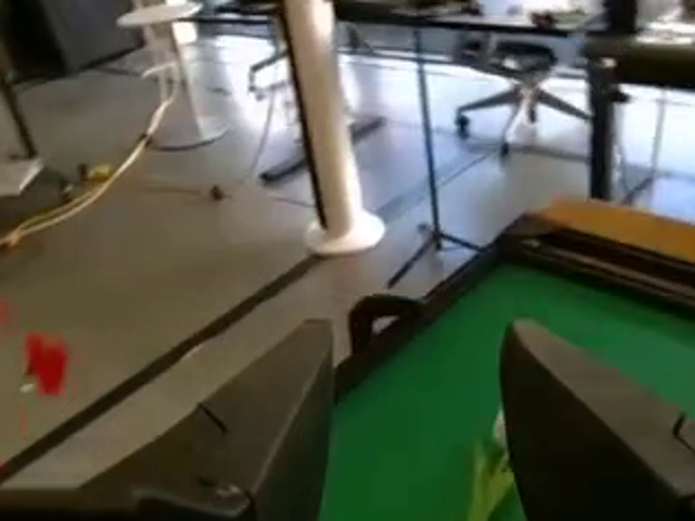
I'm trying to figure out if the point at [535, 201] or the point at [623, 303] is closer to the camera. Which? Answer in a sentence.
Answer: That would be the point at [623, 303].
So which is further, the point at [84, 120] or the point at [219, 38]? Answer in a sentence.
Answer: I'd go with the point at [219, 38].
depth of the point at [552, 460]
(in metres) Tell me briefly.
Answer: Maybe 0.08m.
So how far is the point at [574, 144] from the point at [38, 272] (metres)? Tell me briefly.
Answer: approx 2.49m
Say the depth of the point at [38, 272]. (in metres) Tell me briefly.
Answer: Estimated at 2.96m.
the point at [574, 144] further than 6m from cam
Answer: No
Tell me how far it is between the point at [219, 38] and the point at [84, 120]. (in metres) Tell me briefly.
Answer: Around 1.36m.
